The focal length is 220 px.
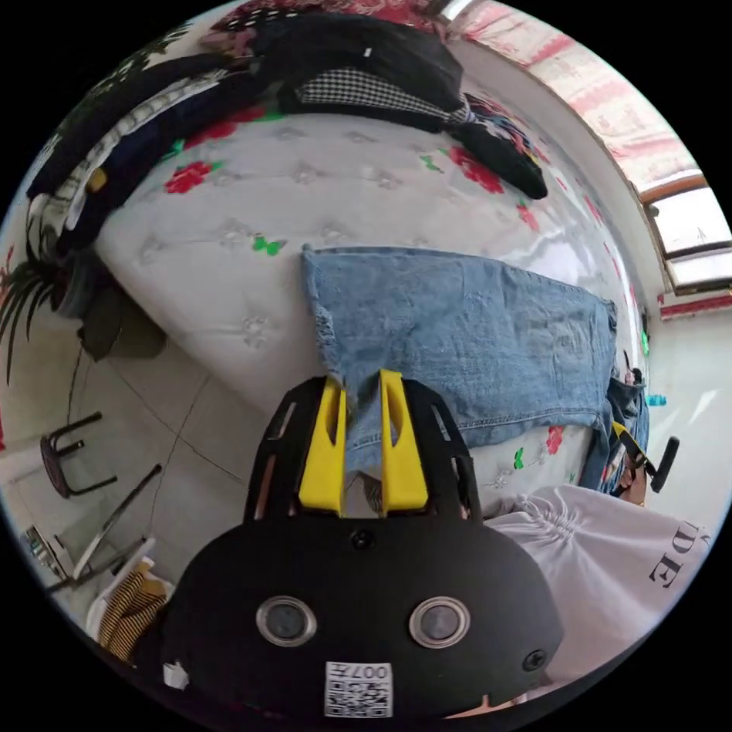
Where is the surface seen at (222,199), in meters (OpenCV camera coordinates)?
(-0.199, -0.233, 0.208)

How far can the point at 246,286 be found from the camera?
215 mm

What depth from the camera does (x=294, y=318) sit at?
228 mm

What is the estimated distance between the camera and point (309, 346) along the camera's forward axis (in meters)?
0.23

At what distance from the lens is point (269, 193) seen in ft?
0.75

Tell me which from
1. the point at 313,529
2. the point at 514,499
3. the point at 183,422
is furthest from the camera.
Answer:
the point at 183,422

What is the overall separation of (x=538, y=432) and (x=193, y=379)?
1341 mm

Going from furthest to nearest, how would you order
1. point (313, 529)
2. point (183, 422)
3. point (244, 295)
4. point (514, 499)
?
point (183, 422), point (514, 499), point (244, 295), point (313, 529)

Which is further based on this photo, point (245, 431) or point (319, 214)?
point (245, 431)

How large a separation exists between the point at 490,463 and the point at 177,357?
132.2cm

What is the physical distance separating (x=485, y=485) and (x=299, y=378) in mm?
325

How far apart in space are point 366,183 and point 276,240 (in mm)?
170

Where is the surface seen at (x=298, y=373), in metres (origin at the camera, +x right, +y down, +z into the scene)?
(-0.073, 0.008, 0.227)

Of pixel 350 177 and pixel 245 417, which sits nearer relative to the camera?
pixel 350 177

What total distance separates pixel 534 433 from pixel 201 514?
1.52 m

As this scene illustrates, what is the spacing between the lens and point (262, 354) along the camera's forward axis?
0.22m

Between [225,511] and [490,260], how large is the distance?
4.949ft

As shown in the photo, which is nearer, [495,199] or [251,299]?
[251,299]

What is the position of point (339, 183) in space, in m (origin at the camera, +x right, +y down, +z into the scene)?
(-0.040, -0.272, 0.255)

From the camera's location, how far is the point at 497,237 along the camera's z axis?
0.33m

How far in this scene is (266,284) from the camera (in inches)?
8.74

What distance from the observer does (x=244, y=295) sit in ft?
0.70

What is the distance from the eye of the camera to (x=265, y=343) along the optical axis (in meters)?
0.22
